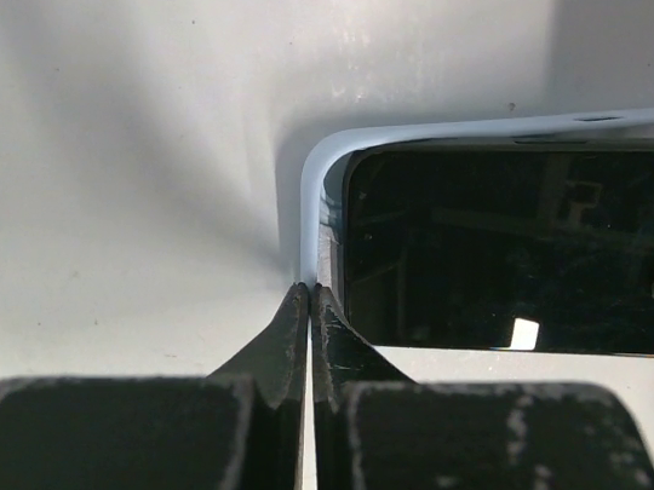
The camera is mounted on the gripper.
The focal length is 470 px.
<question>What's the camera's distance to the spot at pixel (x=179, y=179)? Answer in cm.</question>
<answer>Its depth is about 13.0 cm.</answer>
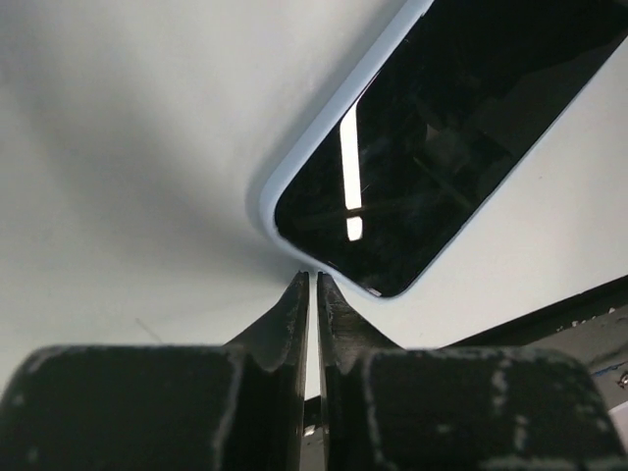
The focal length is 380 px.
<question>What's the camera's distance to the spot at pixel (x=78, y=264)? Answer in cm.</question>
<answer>Its depth is about 11.9 cm.</answer>
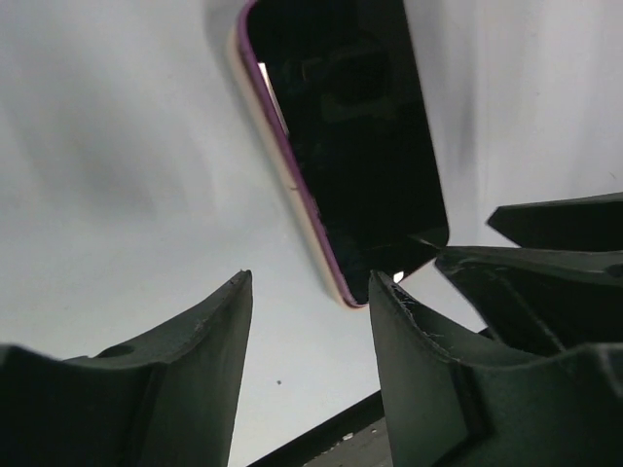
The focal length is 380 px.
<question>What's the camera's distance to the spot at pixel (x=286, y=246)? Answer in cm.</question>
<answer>Its depth is about 18.6 cm.</answer>
